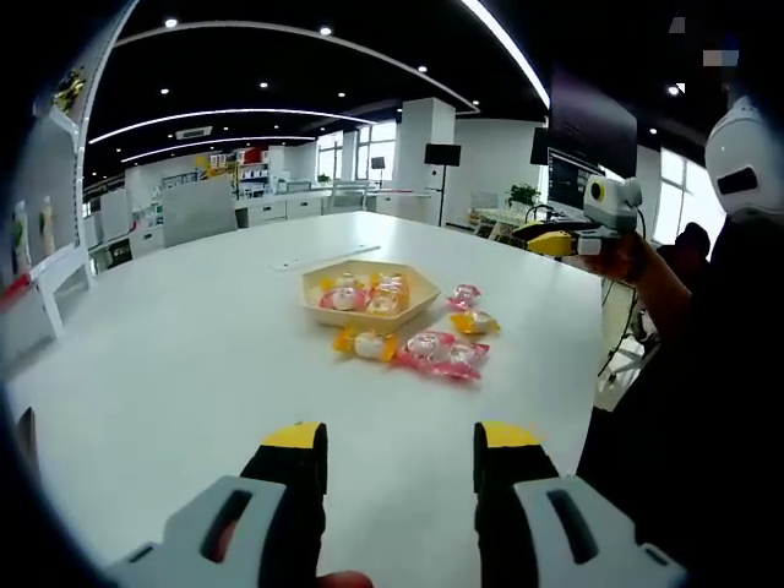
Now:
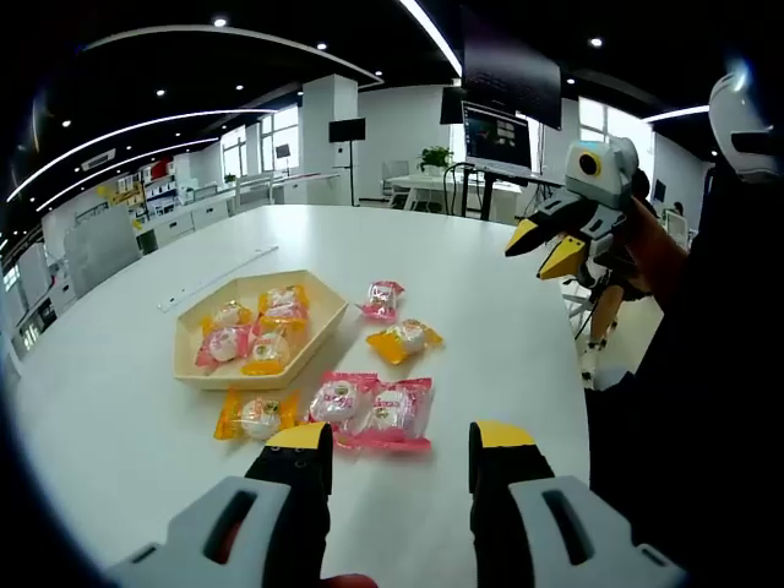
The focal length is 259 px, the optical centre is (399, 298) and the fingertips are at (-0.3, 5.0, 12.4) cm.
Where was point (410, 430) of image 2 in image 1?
[471, 367]
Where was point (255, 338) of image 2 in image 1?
[370, 299]
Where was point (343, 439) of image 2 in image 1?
[426, 365]
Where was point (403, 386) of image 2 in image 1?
[470, 345]
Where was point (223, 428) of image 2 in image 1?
[342, 342]
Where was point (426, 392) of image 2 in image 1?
[484, 353]
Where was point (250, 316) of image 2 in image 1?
[364, 286]
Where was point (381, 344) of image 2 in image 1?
[459, 321]
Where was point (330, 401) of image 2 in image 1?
[422, 341]
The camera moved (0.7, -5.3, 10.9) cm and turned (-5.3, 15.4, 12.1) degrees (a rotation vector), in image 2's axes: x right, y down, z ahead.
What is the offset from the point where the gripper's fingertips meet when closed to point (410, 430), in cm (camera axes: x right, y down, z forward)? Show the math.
Same point in image 1: (471, 367)
Lens distortion: too large to triangulate
Depth ≈ 16.0 cm
Right of the camera ≈ 0.8 cm
Down from the camera ≈ 9.0 cm
From the fingertips = (right, down, depth) − fingertips = (0.8, 9.0, 16.0) − (-0.3, 5.0, 12.4) = (1.1, 4.0, 3.6) cm
Would closing now pinch that exact spot? no
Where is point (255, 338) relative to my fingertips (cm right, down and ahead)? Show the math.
Same point in image 1: (370, 299)
Lens distortion: too large to triangulate
Depth ≈ 21.8 cm
Right of the camera ≈ -13.8 cm
Down from the camera ≈ 3.8 cm
From the fingertips = (right, down, depth) − fingertips = (-13.8, 3.8, 21.8) − (-0.3, 5.0, 12.4) = (-13.5, -1.2, 9.4) cm
Would closing now pinch that exact spot? no
